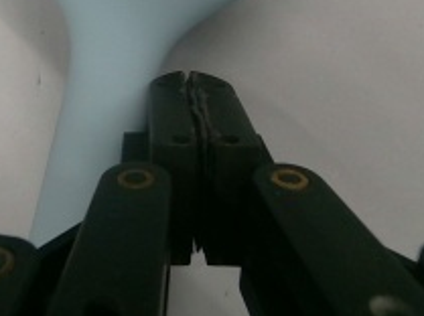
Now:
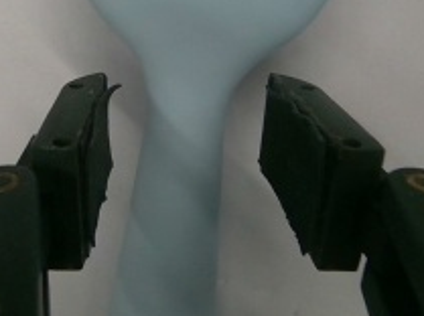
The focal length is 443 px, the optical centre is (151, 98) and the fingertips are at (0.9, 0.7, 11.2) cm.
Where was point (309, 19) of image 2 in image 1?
out of view
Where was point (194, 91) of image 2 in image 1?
[122, 55]
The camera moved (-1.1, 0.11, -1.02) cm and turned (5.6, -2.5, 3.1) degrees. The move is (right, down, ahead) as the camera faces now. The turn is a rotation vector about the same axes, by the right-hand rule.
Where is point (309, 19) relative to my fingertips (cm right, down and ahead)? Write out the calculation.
In image 1: out of view, so can't triangulate
Estimated depth ≈ 10.1 cm
Right of the camera = (x − centre x) × depth ÷ focal length = (309 − 151) × 10.1 ÷ 443 = 3.6 cm
Down from the camera = (y − centre y) × depth ÷ focal length = (19 − 98) × 10.1 ÷ 443 = -1.8 cm
From the fingertips = (right, down, depth) − fingertips = (3.6, -1.8, 10.1) − (0.9, 0.7, 11.2) = (2.7, -2.5, -1.1) cm
Between the fingers? no
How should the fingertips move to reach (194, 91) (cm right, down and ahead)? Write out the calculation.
In image 1: (122, 55)
Lens distortion: small
With the camera's turn undone = (122, 55) rotated by (-5.6, 2.5, -3.1) degrees = (140, 100)
Shift in x = 140 − 194 = -54 px
Pixels from centre = 140 − 151 = -11 px
Depth = (focal length × move right − pixels from centre × move ahead) ÷ shift = (443 × (-1.1) − (-11) × (-1.02)) ÷ (-54) = (-487.3 − 11.22) ÷ (-54) = -498.52 ÷ (-54) = 9.2 cm
Right of the camera = (x − centre x) × depth ÷ focal length = (194 − 151) × 9.2 ÷ 443 = 0.9 cm
Down from the camera = (y − centre y) × depth ÷ focal length = (91 − 98) × 9.2 ÷ 443 = -0.1 cm
From the fingertips = (right, down, depth) − fingertips = (0.9, -0.1, 9.2) − (0.9, 0.7, 11.2) = (0.0, -0.8, -2.0) cm
Between the fingers? maybe
